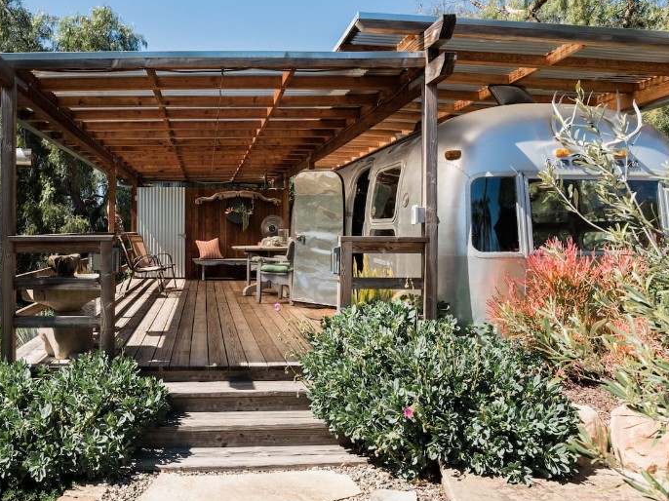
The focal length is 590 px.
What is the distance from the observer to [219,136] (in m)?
8.20

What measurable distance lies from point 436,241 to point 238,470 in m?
2.34

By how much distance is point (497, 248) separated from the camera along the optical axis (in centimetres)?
513

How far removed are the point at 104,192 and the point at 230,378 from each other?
56.2 feet

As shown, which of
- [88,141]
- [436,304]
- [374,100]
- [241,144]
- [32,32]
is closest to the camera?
[436,304]

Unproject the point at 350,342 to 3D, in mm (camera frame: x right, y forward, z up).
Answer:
(115, 4278, -664)

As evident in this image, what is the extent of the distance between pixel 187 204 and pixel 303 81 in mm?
8992

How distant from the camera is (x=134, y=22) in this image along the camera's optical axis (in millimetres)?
16542

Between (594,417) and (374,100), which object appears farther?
(374,100)

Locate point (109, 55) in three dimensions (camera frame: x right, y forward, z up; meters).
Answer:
(-1.75, 4.49, 1.52)

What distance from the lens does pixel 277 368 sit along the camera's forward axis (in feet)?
15.7

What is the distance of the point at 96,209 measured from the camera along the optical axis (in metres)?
18.8

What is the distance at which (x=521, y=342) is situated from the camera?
15.1ft

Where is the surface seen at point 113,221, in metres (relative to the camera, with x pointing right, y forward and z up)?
(-3.88, 10.20, 0.50)

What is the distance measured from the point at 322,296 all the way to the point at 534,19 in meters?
10.7

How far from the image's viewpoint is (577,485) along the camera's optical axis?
134 inches

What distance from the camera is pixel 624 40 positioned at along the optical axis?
4.90m

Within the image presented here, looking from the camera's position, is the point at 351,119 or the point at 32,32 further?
the point at 32,32

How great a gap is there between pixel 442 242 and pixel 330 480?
2448 mm

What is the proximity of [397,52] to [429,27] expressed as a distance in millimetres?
322

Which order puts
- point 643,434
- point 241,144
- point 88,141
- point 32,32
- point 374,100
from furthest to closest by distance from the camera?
point 32,32 > point 241,144 > point 88,141 > point 374,100 > point 643,434

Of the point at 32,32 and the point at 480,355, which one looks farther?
the point at 32,32

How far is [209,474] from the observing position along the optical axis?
3804 mm
